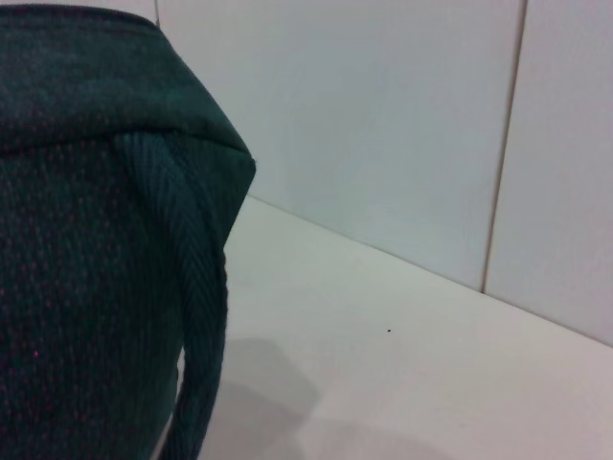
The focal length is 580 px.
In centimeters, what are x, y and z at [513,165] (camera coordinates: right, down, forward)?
(11.1, -3.7, 32.2)

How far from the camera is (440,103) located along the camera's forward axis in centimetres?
34.2

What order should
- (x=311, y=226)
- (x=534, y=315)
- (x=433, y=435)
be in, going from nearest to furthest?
(x=433, y=435) < (x=534, y=315) < (x=311, y=226)

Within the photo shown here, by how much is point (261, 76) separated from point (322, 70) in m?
0.069

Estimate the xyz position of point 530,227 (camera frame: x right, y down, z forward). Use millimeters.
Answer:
(123, -2, 330)

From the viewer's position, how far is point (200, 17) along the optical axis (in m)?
0.474

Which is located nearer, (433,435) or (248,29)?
(433,435)

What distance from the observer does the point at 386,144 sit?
1.255 ft

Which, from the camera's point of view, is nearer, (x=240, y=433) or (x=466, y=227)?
(x=240, y=433)

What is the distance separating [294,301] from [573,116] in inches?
7.44

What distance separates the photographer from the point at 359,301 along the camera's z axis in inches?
14.30

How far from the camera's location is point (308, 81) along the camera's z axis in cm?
41.4

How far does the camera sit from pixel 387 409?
0.273 m

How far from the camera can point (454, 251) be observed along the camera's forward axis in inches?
14.68

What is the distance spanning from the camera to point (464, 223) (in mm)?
360

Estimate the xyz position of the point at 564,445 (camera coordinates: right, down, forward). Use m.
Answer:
(0.109, 0.092, 0.254)

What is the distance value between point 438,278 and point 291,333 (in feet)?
0.364

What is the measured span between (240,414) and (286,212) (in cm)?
24.3

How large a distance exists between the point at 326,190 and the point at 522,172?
162 millimetres

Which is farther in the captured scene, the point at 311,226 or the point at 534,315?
the point at 311,226

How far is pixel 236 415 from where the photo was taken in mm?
272

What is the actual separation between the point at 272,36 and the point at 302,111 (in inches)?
2.25

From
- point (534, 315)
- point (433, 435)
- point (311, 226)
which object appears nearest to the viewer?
point (433, 435)
